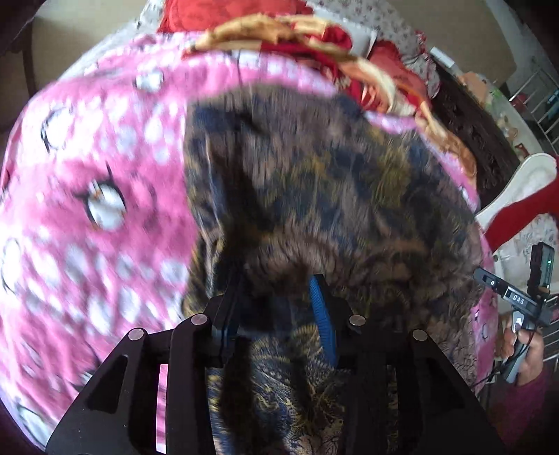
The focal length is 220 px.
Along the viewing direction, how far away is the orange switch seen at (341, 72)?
I don't see any orange switch in this image.
